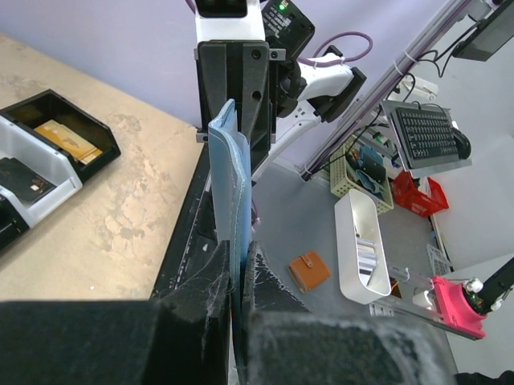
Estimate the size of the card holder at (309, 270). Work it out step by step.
True size: about 8.2 cm
Opposite edges: (299, 256), (318, 285)
Size in pixels = sqrt((318 - 299)^2 + (285 - 256)^2) = 35 px
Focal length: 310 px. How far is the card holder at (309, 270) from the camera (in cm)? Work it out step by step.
Depth = focal length * true size / size in pixels = 310 * 8.2 / 35 = 72.6 cm
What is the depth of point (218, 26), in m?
0.256
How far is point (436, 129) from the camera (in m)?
0.842
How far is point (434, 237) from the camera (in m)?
3.090
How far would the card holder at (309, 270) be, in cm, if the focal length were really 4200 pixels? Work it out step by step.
Depth = focal length * true size / size in pixels = 4200 * 8.2 / 35 = 984.0 cm
